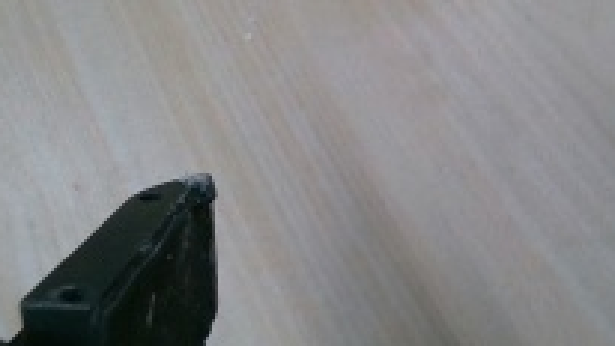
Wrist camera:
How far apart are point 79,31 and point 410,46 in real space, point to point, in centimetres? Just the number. 9.4
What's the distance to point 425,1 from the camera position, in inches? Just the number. 6.9
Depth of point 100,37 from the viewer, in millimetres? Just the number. 190
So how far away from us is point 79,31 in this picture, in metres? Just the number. 0.191
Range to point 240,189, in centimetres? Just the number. 16.7
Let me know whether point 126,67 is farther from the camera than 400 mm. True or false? False.
